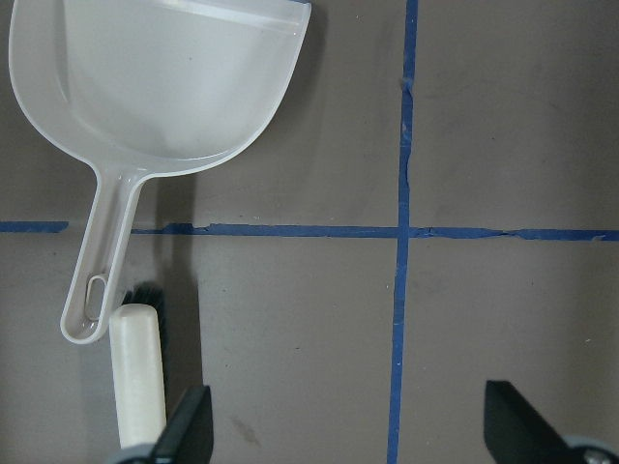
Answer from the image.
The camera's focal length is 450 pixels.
Query: Give me the direct distance from the surface at (250, 436) to the surface at (552, 335). Reply in plain English.
Result: Measured point to point, the surface at (250, 436) and the surface at (552, 335) are 0.30 m apart.
Query: Compute the norm of the vector from the surface at (349, 103) to the surface at (563, 25). Reply in plain English.
Result: The surface at (563, 25) lies at a distance from the surface at (349, 103) of about 0.20 m.
Query: How far are the surface at (550, 402) and the surface at (382, 207) from each other? Reply in plain English.
Result: The actual distance between the surface at (550, 402) and the surface at (382, 207) is close to 0.25 m.
Query: So is the surface at (563, 25) further from the camera than 0.3 m, would you say? True or false?
Result: True.
Query: please estimate depth for the surface at (250, 436)
Reply in plain English.
Result: The distance between the lens and the surface at (250, 436) is 0.43 m.
Query: Camera distance of the surface at (349, 103)? Reply in plain English.
Result: Seen from the camera, the surface at (349, 103) lies at a depth of 0.40 m.
Query: Say the depth of the surface at (382, 207). Reply in plain English.
Result: The estimated depth of the surface at (382, 207) from the camera is 0.41 m.
